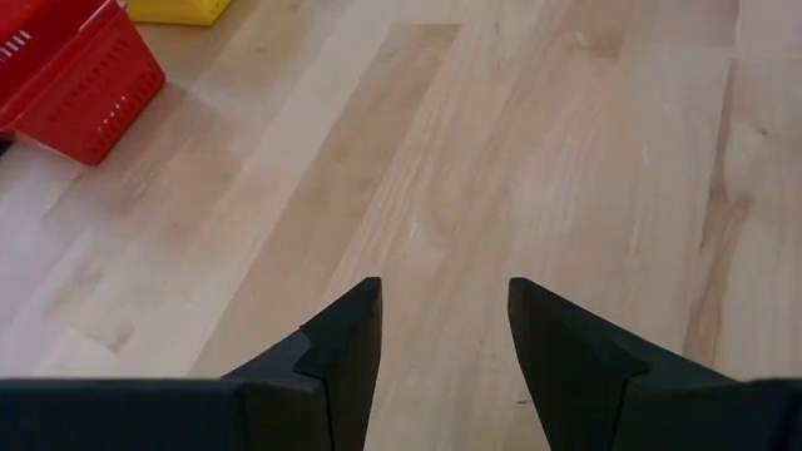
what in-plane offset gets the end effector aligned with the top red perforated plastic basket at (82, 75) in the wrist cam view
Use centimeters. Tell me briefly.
Correction is 21.7 centimeters to the left and 6.0 centimeters up.
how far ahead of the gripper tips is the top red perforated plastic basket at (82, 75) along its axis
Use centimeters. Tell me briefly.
17.8 centimeters ahead.
